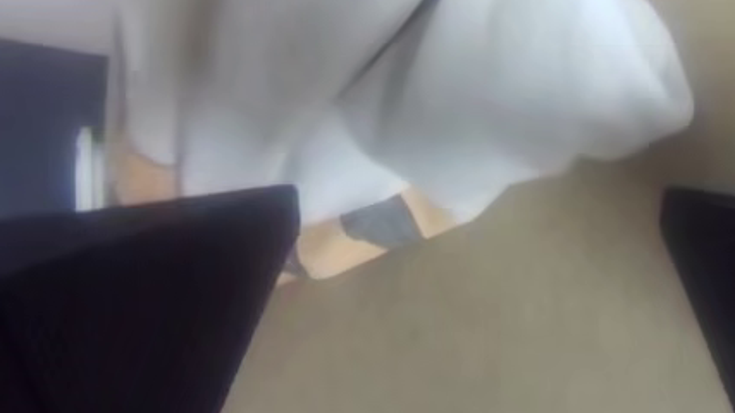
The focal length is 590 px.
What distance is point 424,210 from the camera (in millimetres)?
167

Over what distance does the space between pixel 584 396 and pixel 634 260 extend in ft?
0.127

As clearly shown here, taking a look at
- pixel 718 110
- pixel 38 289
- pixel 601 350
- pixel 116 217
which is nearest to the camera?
pixel 38 289

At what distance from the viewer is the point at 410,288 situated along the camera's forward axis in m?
0.191

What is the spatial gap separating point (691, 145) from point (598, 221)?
0.030 m

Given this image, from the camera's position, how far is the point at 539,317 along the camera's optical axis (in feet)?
0.485

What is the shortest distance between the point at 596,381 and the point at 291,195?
0.276ft

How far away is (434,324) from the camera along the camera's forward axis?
7.15 inches

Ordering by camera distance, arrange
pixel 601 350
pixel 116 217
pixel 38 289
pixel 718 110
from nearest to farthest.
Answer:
pixel 38 289, pixel 116 217, pixel 718 110, pixel 601 350

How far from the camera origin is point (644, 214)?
12.2cm

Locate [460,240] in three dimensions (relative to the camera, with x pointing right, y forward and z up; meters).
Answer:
(0.027, 0.171, -0.010)

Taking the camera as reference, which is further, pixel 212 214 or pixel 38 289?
pixel 212 214

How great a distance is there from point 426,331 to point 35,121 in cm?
156.9

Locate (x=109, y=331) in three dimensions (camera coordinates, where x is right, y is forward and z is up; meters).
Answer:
(-0.031, 0.066, -0.016)

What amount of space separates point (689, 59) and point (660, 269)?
47 millimetres

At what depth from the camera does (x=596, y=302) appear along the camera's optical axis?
0.438 ft

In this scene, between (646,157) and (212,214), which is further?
(646,157)

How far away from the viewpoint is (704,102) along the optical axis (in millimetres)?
107

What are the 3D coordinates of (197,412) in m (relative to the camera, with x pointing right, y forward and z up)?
(-0.027, 0.086, -0.033)

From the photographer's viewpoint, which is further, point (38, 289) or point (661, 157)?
point (661, 157)

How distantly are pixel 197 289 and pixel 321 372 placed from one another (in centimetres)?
16.6

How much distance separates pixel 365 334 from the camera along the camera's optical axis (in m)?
0.213

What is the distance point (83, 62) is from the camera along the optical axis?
148.4 cm
